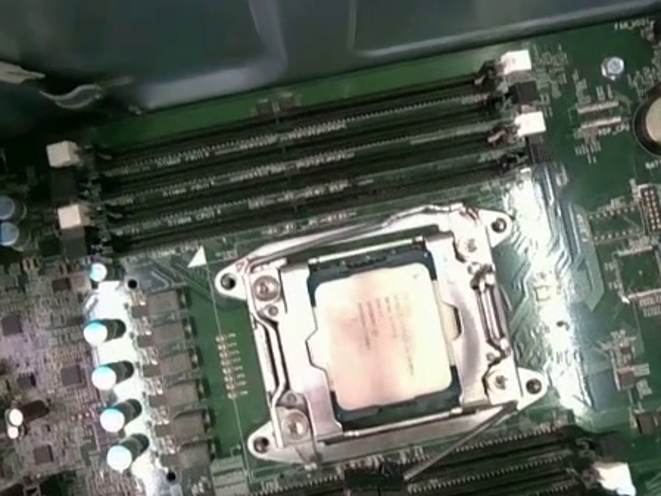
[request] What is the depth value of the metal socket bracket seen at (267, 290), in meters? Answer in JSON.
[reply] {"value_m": 0.193}
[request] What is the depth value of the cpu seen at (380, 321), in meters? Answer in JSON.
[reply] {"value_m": 0.190}
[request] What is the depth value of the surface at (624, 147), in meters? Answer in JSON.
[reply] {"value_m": 0.203}
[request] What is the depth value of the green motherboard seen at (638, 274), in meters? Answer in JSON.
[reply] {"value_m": 0.199}
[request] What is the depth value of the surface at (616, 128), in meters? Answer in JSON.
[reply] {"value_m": 0.203}
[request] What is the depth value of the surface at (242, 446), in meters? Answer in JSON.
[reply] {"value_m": 0.195}
